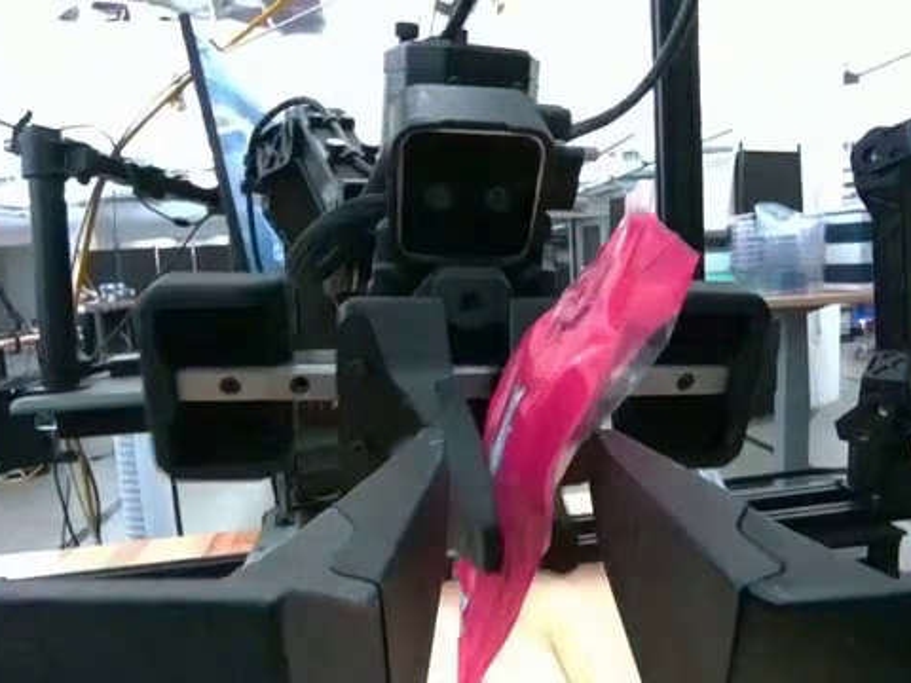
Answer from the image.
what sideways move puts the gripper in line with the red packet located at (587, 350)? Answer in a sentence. Relative to the jaws, the side-to-side position of the red packet located at (587, 350) is 9 mm right.
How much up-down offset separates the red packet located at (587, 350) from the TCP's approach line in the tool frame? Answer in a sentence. In the eye-in-hand camera, the up/down gap between the gripper's aim and the red packet located at (587, 350) is 22 mm up.
